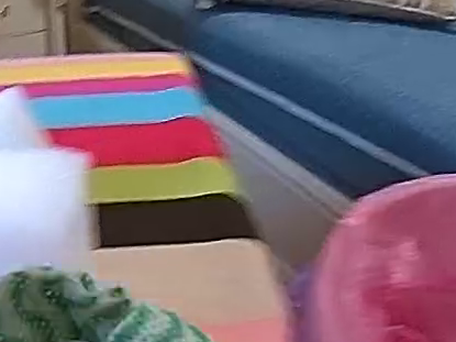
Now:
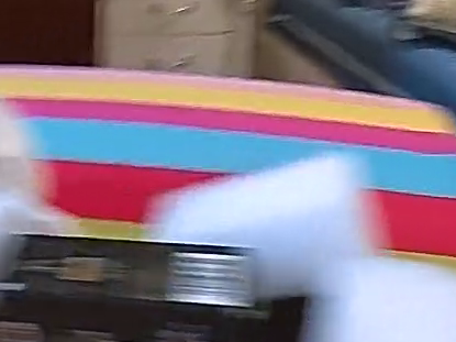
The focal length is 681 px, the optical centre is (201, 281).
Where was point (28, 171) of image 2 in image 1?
out of view
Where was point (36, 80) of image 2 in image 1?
out of view
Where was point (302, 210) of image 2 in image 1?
out of view
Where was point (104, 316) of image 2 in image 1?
out of view
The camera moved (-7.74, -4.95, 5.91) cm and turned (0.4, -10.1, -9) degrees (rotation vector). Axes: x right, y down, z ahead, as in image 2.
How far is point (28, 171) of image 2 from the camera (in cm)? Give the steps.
Match in image 1: out of view, so can't triangulate
Depth ≈ 28.2 cm
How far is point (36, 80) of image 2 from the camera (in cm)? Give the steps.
Match in image 1: out of view, so can't triangulate
Depth ≈ 50.6 cm
